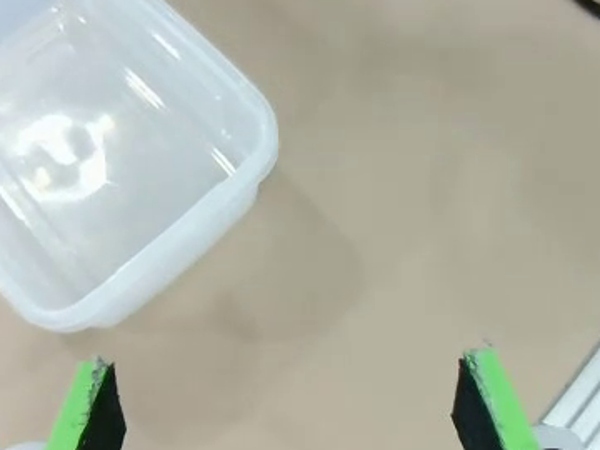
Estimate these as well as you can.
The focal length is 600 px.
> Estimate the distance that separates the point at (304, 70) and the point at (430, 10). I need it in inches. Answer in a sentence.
A straight line from the point at (304, 70) to the point at (430, 10) would be 5.8 in long.
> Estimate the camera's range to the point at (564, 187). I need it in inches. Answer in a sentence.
Relative to the camera, the point at (564, 187) sits at a depth of 19.6 in.
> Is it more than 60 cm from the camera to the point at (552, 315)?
No
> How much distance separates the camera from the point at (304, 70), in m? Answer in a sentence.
From the viewpoint of this photo, the point at (304, 70) is 0.531 m away.
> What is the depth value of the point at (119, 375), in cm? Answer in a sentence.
The estimated depth of the point at (119, 375) from the camera is 43.4 cm.
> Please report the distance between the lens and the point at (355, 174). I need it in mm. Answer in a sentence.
The distance between the lens and the point at (355, 174) is 497 mm.
